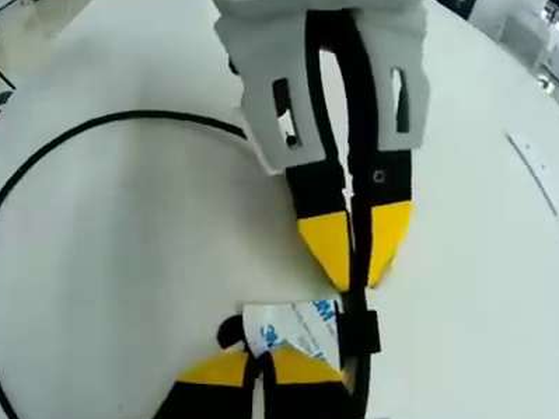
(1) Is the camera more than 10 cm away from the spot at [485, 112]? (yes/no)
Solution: yes
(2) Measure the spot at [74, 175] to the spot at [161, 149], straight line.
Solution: That's roughly 6.2 cm.
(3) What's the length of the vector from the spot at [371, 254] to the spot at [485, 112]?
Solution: Close to 31.8 cm.
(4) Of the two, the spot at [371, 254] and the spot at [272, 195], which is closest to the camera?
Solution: Closer: the spot at [371, 254]
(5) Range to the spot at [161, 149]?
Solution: It's 18.0 cm away.
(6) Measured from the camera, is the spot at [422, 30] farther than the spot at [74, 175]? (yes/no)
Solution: no
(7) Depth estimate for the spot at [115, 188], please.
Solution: Estimated at 15.8 cm.
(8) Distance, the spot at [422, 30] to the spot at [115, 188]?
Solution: approx 18.0 cm
